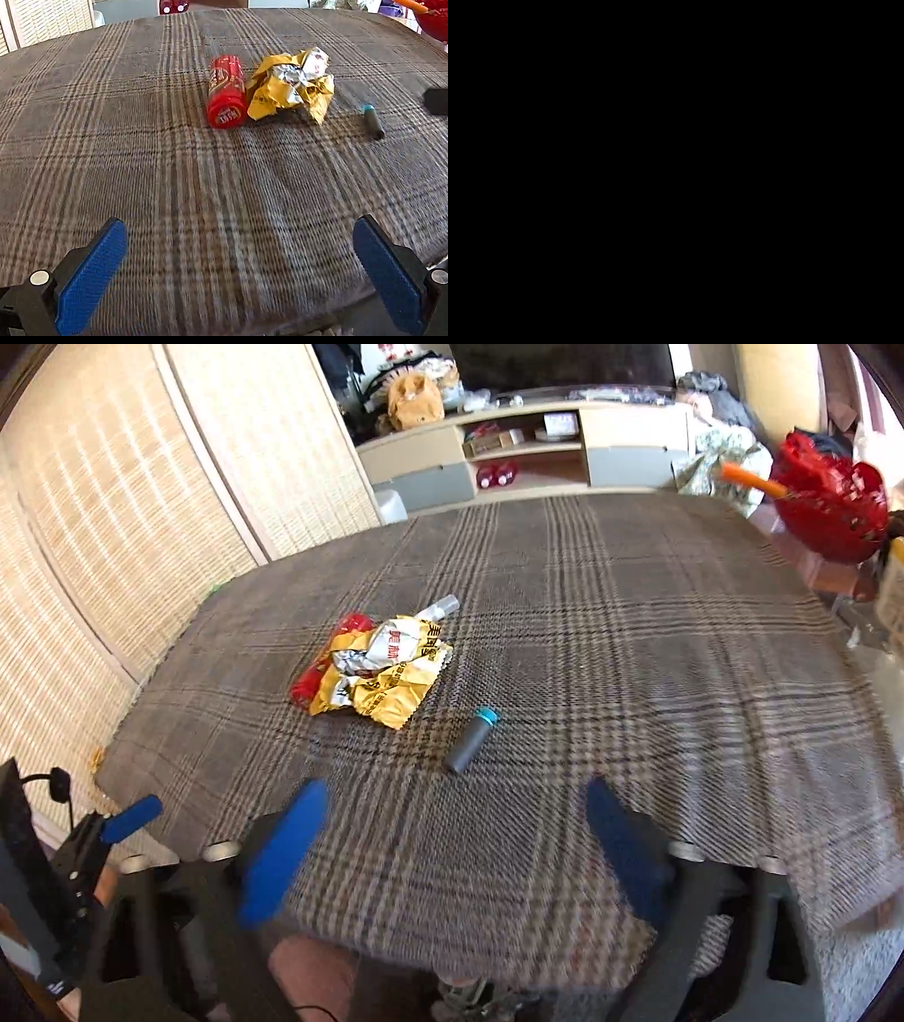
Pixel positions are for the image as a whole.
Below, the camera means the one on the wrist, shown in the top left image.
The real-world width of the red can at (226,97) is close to 0.03 m.
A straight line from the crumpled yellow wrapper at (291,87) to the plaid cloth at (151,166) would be 0.13 m long.
